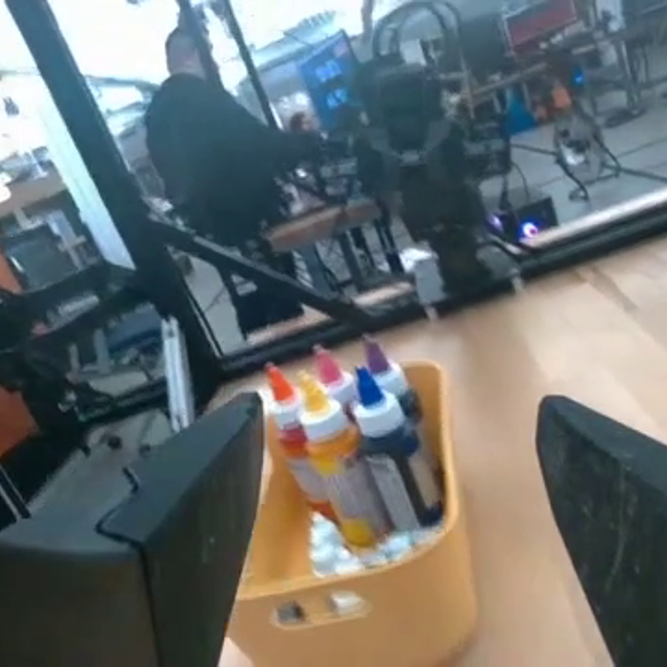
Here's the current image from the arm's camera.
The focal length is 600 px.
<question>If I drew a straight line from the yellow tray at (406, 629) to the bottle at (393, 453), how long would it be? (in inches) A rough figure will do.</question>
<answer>4 in.</answer>
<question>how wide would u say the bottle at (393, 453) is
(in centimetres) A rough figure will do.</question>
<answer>4 cm.</answer>
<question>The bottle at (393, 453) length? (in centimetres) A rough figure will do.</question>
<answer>10 cm.</answer>
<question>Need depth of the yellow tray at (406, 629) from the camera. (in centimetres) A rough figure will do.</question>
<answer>27 cm.</answer>
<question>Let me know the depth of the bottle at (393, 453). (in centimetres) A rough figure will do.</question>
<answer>35 cm.</answer>
